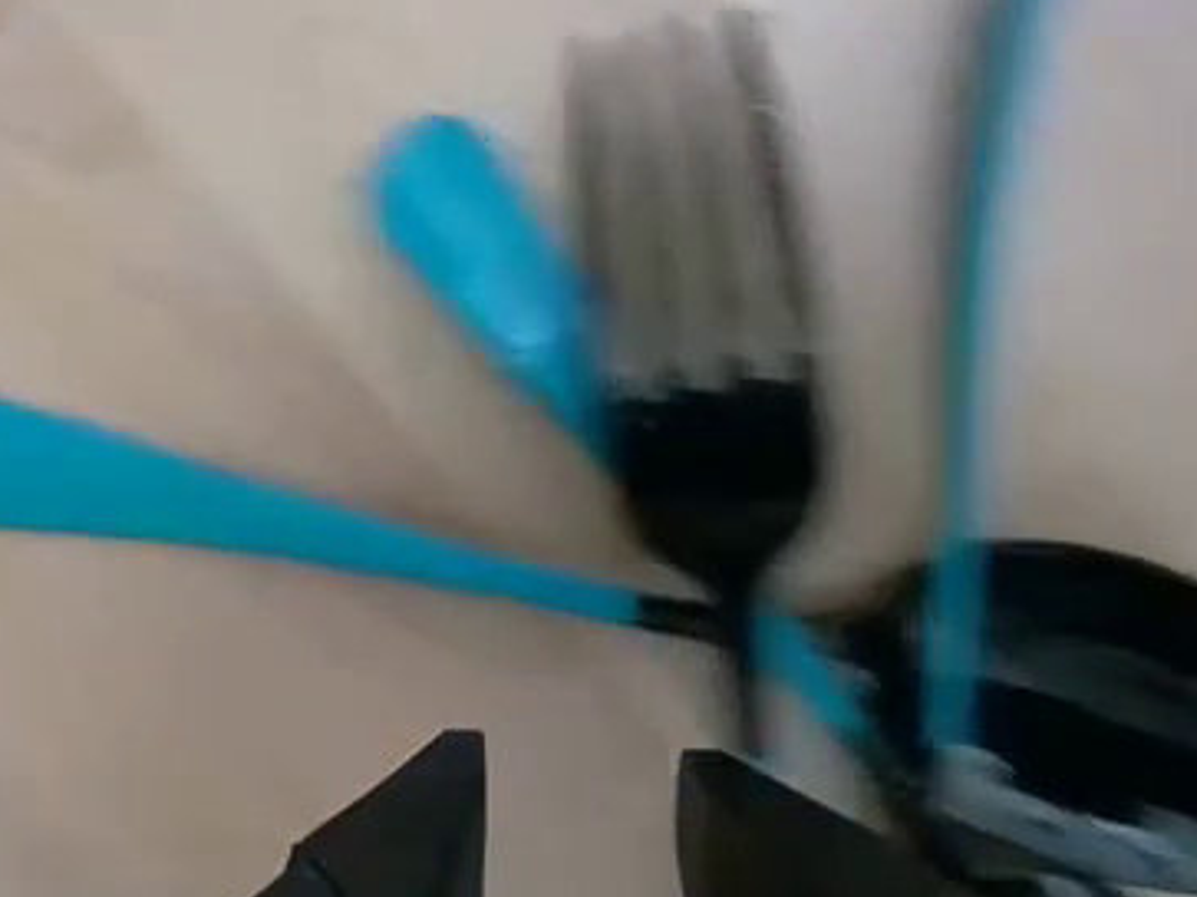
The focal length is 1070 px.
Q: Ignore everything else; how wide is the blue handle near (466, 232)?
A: Best guess: 1.6 cm.
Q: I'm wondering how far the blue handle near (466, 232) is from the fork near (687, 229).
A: I get 2.7 cm.
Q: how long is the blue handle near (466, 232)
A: It comes to about 4.6 cm.
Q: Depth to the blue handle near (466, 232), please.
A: 13.2 cm.
